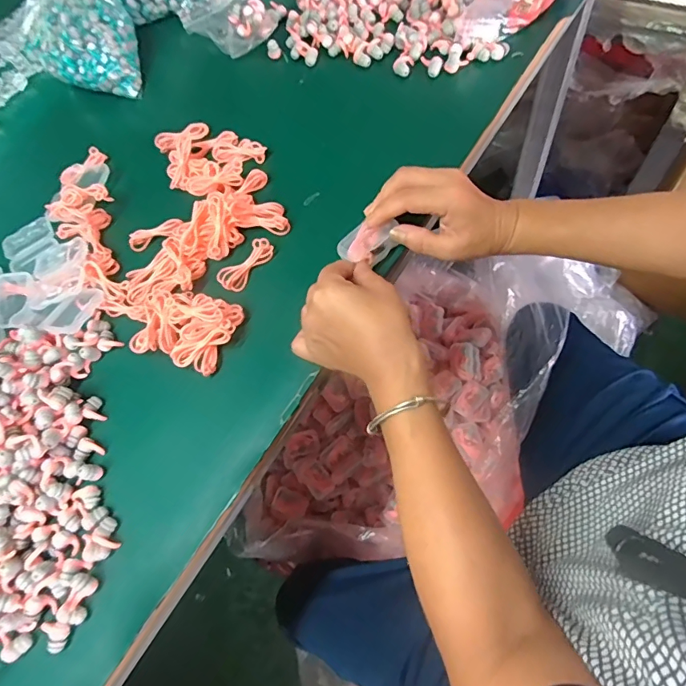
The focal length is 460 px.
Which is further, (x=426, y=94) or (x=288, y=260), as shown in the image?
(x=426, y=94)

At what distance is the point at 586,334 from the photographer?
62.3 centimetres

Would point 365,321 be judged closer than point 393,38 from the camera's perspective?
Yes

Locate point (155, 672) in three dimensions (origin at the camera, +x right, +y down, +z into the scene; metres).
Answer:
(-0.380, 0.668, 0.923)

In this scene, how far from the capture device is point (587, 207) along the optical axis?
382 mm

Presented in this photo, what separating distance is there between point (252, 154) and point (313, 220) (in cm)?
10.6

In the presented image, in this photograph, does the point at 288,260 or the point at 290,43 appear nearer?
the point at 288,260

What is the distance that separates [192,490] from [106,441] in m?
0.096

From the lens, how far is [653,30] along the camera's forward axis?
60.5cm

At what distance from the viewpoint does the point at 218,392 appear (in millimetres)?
400

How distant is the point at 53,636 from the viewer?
331 mm

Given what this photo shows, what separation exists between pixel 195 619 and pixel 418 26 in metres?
1.113

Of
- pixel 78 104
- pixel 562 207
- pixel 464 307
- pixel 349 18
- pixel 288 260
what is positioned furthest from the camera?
pixel 464 307

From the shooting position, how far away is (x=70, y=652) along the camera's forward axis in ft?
1.107

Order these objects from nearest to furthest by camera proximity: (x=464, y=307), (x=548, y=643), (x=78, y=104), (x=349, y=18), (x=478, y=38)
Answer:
(x=548, y=643)
(x=478, y=38)
(x=349, y=18)
(x=78, y=104)
(x=464, y=307)

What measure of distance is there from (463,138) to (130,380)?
1.456 feet

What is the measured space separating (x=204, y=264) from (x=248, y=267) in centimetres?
5.1

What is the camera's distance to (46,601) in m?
0.344

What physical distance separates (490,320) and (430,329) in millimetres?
95

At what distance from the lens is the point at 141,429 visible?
0.402 m

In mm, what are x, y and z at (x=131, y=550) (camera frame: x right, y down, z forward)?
(-166, 163, 358)

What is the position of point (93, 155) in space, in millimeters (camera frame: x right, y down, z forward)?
(-288, -217, 527)

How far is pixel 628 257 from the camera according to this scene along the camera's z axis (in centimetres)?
37.3
